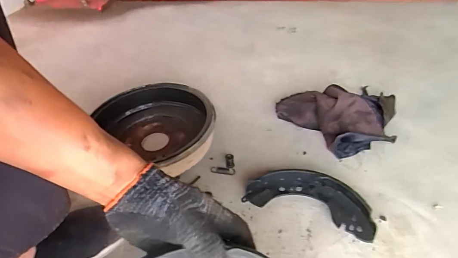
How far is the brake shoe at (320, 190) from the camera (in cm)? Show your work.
Edges: (246, 184), (376, 227)
True size across the view ~ 22.8 cm
Size in the image = sqrt((376 - 246)**2 + (227 - 184)**2) = 137 px
Focal length ~ 340 px
Depth = focal length * true size / size in the image = 340 * 22.8 / 137 = 56.6 cm
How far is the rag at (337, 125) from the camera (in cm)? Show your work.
Edges: (286, 121), (392, 94)
True size across the view ~ 22.6 cm
Size in the image = sqrt((392 - 286)**2 + (121 - 94)**2) = 109 px
Depth = focal length * true size / size in the image = 340 * 22.6 / 109 = 70.5 cm
